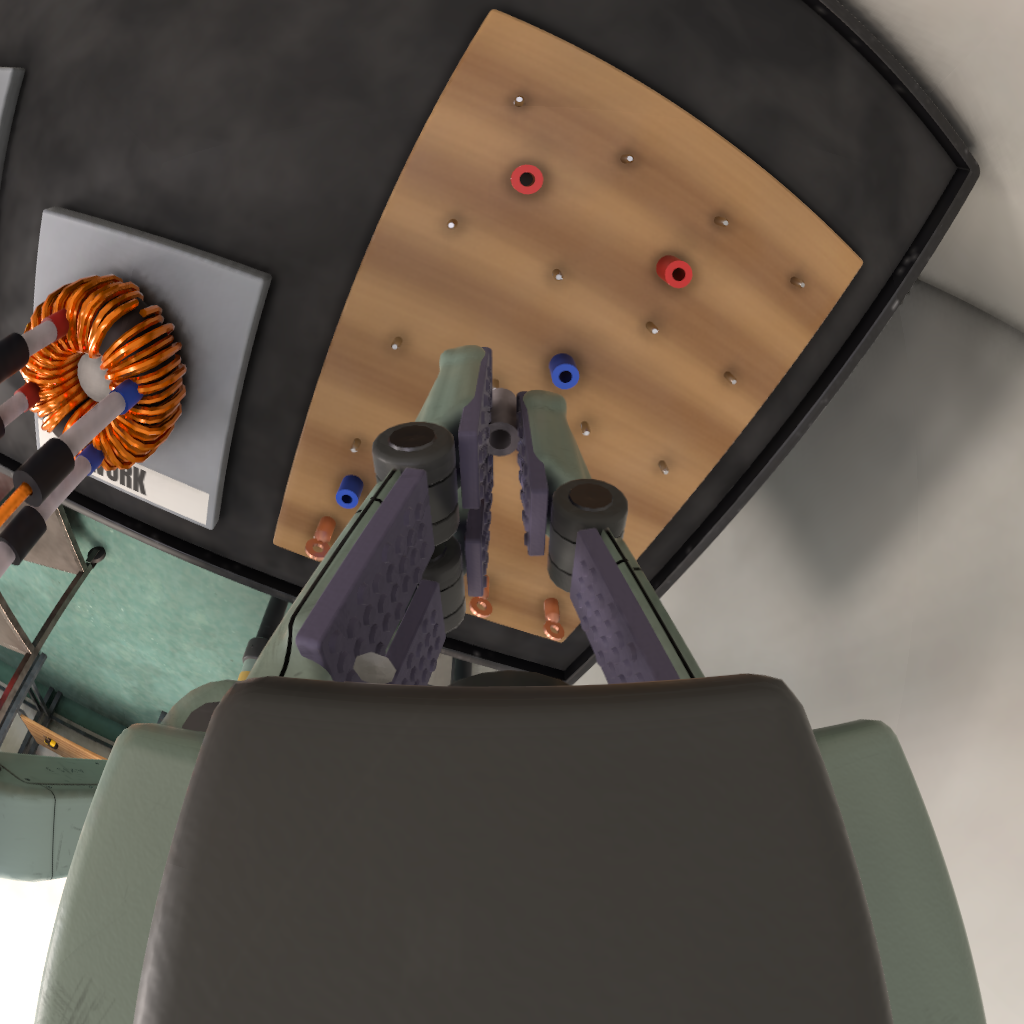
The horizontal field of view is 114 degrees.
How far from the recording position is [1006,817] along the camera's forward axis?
0.649ft

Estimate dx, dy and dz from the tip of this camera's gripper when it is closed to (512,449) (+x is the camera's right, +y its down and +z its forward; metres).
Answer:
(0.002, -0.001, 0.005)

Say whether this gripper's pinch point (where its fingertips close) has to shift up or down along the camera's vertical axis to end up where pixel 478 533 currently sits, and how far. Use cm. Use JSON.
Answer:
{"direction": "down", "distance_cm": 2.1}

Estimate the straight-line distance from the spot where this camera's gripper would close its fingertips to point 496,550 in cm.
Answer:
17.8

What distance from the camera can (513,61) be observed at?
15.1 cm

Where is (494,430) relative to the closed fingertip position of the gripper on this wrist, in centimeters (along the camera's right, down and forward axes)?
(-0.3, -0.5, 0.2)

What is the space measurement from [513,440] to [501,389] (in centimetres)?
2.2

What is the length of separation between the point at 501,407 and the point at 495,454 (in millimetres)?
13

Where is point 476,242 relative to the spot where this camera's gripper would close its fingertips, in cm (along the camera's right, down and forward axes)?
(-1.3, -9.9, 6.8)

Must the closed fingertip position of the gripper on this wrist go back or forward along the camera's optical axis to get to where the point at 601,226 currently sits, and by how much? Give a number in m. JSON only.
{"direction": "forward", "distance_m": 0.064}

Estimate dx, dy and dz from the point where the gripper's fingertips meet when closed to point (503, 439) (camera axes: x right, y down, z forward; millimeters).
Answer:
(0, -4, 9)

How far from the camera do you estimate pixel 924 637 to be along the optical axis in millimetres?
332

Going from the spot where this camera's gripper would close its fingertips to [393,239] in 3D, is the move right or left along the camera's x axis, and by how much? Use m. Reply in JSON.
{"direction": "left", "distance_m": 0.049}

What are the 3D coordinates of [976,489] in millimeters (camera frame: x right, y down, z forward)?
(405, -20, 322)

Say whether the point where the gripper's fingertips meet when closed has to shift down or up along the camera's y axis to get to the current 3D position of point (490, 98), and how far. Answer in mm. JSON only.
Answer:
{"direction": "up", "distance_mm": 150}

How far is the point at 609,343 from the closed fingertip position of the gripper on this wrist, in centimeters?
12.5

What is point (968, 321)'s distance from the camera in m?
0.354

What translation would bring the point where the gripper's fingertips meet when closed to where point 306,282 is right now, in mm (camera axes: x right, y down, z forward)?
(-94, -92, 81)

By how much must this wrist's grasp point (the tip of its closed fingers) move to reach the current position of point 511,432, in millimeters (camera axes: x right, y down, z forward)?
(2, -5, 2)
